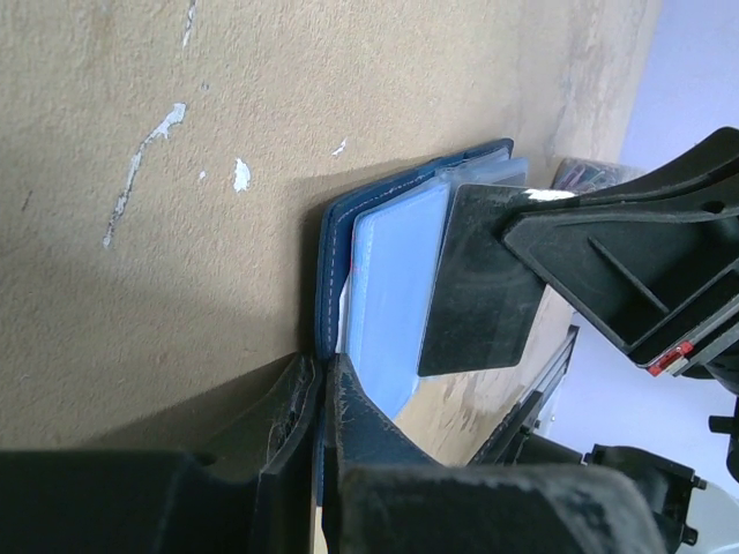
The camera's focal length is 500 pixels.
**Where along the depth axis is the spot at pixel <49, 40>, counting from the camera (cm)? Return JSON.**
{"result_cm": 7.0}

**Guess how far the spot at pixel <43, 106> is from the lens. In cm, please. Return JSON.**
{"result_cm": 7.2}

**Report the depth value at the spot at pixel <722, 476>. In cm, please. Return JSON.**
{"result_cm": 64.6}

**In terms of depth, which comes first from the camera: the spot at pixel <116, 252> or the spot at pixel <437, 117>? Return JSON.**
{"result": "spot at pixel <116, 252>"}

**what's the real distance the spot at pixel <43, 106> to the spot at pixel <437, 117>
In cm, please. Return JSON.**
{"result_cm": 13.6}

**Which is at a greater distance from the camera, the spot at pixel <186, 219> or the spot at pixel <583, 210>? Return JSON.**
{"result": "spot at pixel <583, 210>"}

